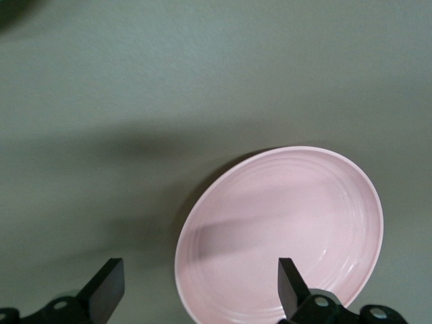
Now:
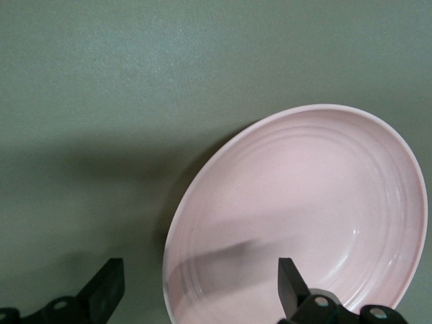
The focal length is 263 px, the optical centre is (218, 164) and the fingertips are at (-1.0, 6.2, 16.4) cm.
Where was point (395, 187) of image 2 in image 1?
[359, 207]
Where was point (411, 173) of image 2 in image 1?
[371, 197]
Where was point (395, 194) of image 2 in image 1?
[359, 213]
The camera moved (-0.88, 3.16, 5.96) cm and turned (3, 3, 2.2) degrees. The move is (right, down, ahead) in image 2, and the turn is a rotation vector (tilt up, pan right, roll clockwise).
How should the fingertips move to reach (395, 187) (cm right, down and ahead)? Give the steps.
In image 1: (359, 207)
Lens distortion: small
With the camera's turn undone = (359, 207) rotated by (-3, -3, -2.2) degrees = (345, 215)
Shift in x = 345 − 395 = -50 px
Pixels from centre = 345 − 218 = 127 px
Depth = (focal length × move right − pixels from centre × move ahead) / shift = (263 × (-0.88) − 127 × 5.96) / (-50) = (-231.44 − 756.92) / (-50) = -988.36 / (-50) = 19.8 cm
Right of the camera ≈ 13.6 cm
Down from the camera ≈ 1.8 cm
Offset = (right, down, depth) − fingertips = (13.6, 1.8, 19.8) − (-1.0, 6.2, 16.4) = (14.6, -4.4, 3.4) cm
Between the fingers? no
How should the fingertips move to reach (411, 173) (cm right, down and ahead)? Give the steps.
In image 1: (371, 197)
Lens distortion: small
With the camera's turn undone = (371, 197) rotated by (-3, -3, -2.2) degrees = (355, 204)
Shift in x = 355 − 411 = -56 px
Pixels from centre = 355 − 218 = 137 px
Depth = (focal length × move right − pixels from centre × move ahead) / shift = (263 × (-0.88) − 137 × 5.96) / (-56) = (-231.44 − 816.52) / (-56) = -1047.96 / (-56) = 18.7 cm
Right of the camera ≈ 13.9 cm
Down from the camera ≈ 0.6 cm
Offset = (right, down, depth) − fingertips = (13.9, 0.6, 18.7) − (-1.0, 6.2, 16.4) = (14.9, -5.6, 2.3) cm
Between the fingers? no
